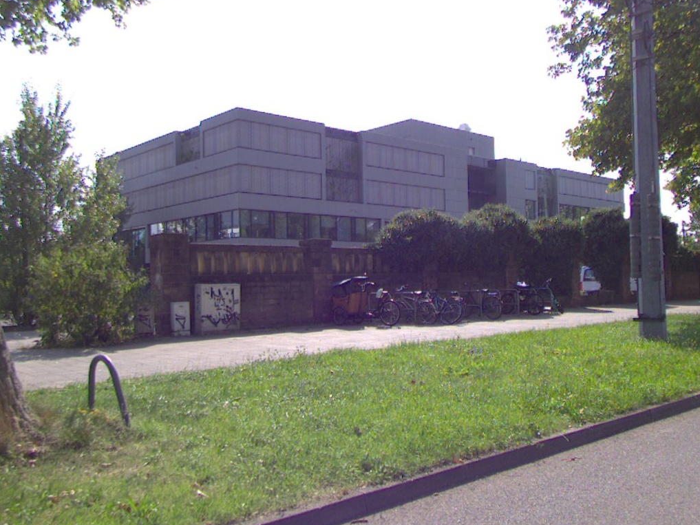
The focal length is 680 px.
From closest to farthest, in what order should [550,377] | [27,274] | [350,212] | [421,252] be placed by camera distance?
[550,377], [27,274], [421,252], [350,212]

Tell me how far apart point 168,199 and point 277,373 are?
61782 millimetres

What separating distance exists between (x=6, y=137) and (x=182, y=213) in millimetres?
39280

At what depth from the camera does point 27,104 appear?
2603 cm

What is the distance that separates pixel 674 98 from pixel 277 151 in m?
47.6

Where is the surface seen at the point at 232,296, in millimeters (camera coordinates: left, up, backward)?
(2950, -826, -17087)

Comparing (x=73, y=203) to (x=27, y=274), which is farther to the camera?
(x=73, y=203)

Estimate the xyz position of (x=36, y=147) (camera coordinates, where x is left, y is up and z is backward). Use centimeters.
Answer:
(1222, 431, -2638)

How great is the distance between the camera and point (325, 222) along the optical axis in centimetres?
6552

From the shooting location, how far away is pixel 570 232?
28696 mm

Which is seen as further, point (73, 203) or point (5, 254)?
point (73, 203)

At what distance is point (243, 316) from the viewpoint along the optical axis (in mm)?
17864

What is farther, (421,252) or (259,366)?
(421,252)

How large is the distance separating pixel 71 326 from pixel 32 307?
139 centimetres

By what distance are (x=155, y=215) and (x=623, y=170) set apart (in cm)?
5666

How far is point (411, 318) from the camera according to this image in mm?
19652

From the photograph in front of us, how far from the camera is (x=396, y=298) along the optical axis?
18567mm

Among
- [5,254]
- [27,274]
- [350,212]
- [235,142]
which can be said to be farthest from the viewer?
[350,212]

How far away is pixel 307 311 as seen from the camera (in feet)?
63.3

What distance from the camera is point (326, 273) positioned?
19755mm

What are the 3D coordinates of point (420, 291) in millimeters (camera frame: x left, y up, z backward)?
(-1991, -790, -19385)

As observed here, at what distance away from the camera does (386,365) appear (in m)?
9.69

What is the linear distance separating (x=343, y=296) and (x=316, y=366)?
9.65m
